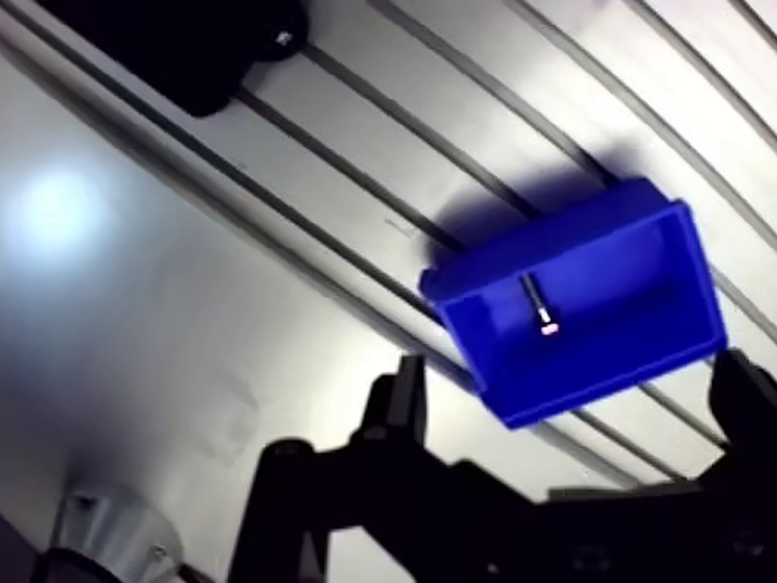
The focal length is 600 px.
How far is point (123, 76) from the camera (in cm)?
34.9
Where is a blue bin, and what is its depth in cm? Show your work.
Position in the image: (616, 331)
Opposite edges: (541, 219), (615, 390)
Size in pixels = √((615 − 541)² + (390 − 219)²) = 186 px
True size ≈ 11.6 cm
Depth = focal length × true size / size in pixels = 600 × 11.6 / 186 = 37.4 cm
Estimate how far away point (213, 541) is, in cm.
53.0
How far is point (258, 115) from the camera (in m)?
0.363
